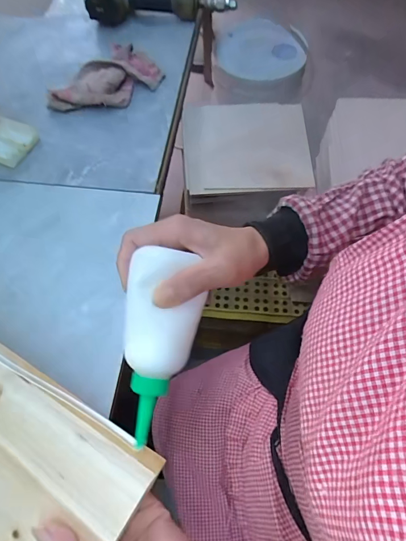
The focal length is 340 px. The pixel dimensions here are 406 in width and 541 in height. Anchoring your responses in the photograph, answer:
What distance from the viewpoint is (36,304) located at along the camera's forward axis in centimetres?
40.4

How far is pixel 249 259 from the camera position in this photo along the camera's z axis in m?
0.28

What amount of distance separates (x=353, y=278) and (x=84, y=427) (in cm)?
23.4

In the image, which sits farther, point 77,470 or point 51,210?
point 51,210

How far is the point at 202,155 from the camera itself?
1.739 feet

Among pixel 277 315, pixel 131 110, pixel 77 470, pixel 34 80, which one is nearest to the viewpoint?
pixel 77 470

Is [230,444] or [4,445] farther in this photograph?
[230,444]

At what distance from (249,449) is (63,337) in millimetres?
245

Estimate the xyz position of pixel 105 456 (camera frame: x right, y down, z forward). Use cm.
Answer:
(-7.6, 14.4, 26.5)

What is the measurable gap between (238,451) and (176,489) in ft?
0.35

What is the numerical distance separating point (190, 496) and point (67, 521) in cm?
22.9

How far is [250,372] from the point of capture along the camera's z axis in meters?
0.46

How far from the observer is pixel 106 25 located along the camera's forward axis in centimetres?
65.5

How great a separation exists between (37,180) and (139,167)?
0.14 metres

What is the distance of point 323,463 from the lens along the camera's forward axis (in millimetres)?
187

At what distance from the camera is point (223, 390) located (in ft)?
1.51

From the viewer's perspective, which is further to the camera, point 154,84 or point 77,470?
point 154,84

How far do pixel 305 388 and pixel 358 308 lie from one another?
63 millimetres

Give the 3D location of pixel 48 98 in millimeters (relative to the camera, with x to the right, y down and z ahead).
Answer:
(-241, -269, 534)

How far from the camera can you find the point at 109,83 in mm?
533

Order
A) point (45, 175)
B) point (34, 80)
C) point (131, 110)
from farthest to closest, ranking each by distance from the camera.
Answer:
point (34, 80) → point (131, 110) → point (45, 175)

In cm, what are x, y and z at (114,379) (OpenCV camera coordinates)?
(-9.4, 11.5, 35.9)

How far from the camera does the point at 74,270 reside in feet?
1.39
